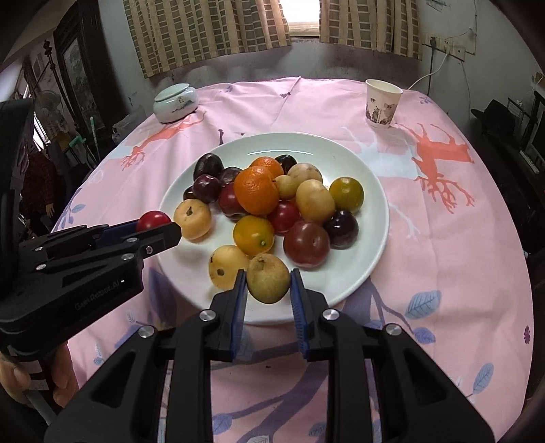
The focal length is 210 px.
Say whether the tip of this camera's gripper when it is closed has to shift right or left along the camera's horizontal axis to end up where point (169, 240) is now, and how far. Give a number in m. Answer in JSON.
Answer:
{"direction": "left", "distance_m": 0.075}

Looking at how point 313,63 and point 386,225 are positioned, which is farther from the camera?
point 313,63

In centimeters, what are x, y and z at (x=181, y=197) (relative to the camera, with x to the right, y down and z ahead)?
(-11.3, -3.2, 25.1)

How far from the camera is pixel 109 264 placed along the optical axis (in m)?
0.07

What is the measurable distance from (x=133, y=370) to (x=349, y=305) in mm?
172

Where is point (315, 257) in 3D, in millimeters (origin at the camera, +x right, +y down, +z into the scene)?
(38, 29, 169)

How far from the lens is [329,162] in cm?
25.9

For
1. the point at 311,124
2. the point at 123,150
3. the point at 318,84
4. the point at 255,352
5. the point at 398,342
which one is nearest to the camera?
the point at 398,342

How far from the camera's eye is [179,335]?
63mm

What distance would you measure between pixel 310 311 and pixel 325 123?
36.3 centimetres

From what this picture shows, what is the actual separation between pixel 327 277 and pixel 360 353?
0.13m

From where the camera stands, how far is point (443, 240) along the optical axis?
177 millimetres

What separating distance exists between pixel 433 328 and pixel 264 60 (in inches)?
47.40

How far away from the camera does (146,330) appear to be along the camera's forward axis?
0.06m

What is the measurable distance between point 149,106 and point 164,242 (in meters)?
1.59

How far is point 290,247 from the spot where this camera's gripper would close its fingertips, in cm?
5.0

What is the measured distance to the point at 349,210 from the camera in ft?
0.65

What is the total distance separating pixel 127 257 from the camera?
0.271 ft

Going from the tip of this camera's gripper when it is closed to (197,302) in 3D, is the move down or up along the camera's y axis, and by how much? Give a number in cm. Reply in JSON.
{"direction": "down", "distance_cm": 2.8}

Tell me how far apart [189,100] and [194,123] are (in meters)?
0.11

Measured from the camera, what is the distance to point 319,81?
1.634 ft

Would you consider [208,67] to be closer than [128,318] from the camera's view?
No

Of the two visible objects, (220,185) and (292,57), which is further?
(292,57)

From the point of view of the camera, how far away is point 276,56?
820 mm

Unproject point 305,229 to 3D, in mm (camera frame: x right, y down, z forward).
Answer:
(29, 5, 172)

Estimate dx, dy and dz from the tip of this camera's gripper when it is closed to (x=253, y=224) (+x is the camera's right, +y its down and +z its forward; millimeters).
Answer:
(-15, -35, 54)

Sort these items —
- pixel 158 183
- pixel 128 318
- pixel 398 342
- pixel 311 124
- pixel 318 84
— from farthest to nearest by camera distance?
pixel 318 84 → pixel 311 124 → pixel 158 183 → pixel 128 318 → pixel 398 342
